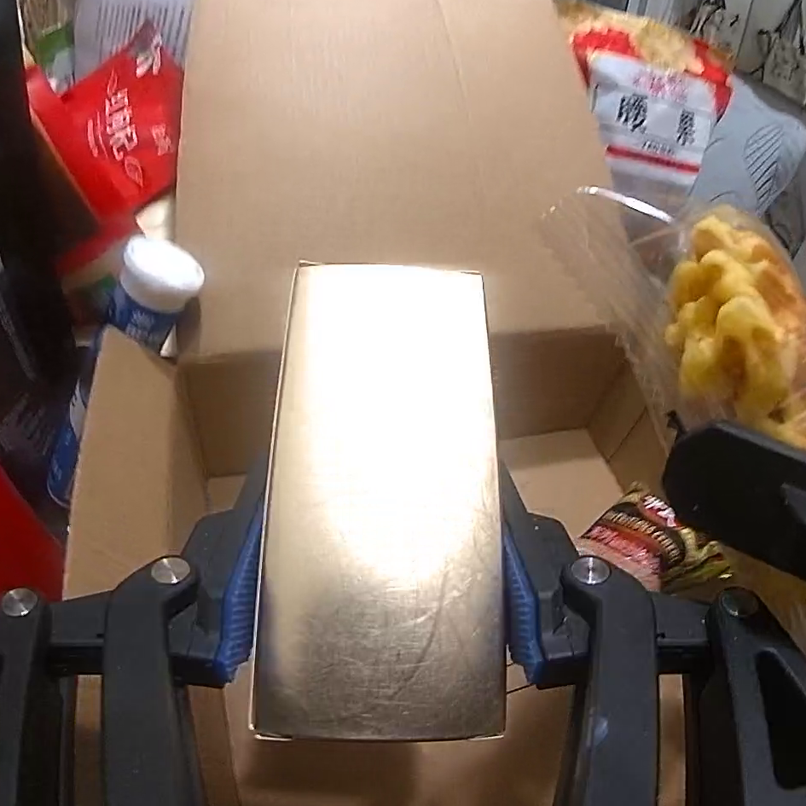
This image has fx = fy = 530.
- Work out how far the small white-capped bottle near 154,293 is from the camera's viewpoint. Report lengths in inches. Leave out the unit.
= 7.1
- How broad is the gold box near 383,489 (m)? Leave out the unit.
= 0.043
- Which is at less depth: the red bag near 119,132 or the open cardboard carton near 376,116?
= open cardboard carton
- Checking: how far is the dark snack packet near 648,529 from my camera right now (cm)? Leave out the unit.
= 19.7
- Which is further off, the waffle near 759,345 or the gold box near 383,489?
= gold box
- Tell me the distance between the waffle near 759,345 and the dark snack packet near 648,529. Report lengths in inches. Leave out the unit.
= 6.7
